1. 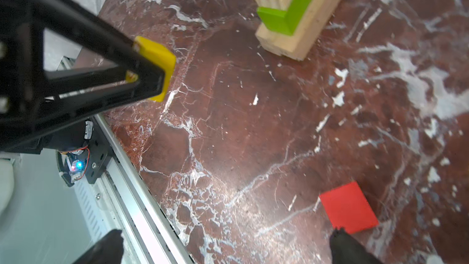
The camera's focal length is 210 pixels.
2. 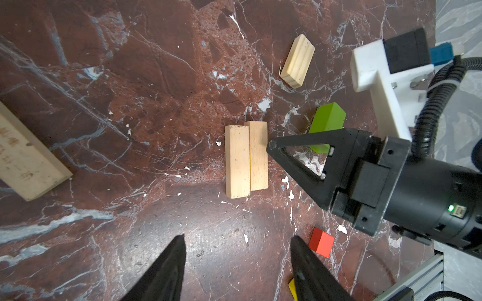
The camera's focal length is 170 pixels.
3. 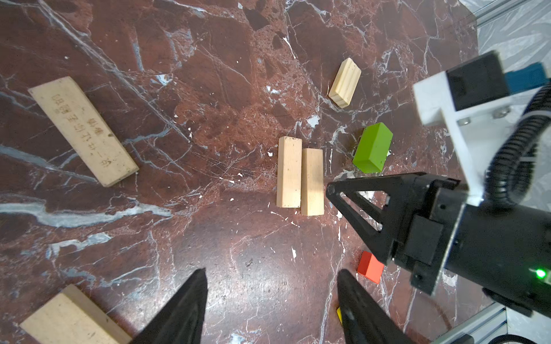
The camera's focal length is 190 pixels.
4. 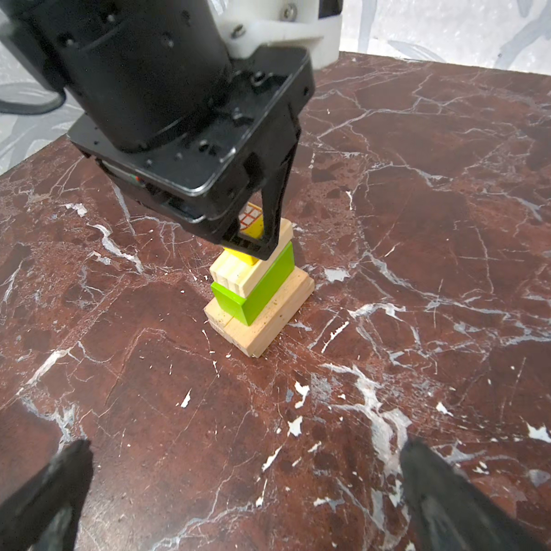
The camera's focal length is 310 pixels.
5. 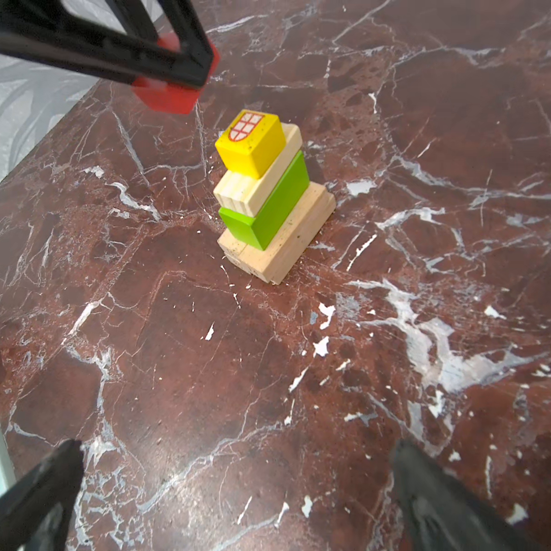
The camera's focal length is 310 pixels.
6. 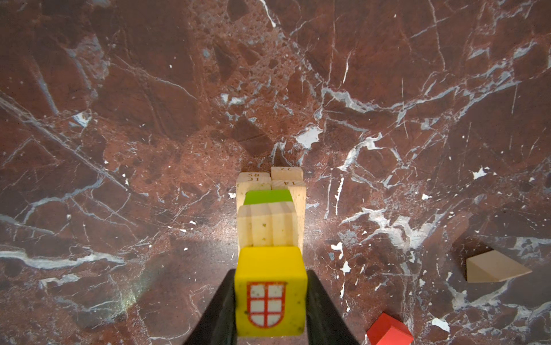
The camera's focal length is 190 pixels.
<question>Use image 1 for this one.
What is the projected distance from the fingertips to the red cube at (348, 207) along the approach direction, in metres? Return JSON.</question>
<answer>{"result_m": 0.052}</answer>
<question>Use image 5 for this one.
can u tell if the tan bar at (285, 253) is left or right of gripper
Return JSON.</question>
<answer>{"result": "right"}</answer>
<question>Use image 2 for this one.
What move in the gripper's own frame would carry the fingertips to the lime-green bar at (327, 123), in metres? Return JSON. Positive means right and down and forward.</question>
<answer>{"right_m": 0.123, "down_m": -0.015, "forward_m": 0.158}</answer>
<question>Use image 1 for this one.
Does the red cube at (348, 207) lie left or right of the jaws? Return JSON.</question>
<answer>{"result": "right"}</answer>
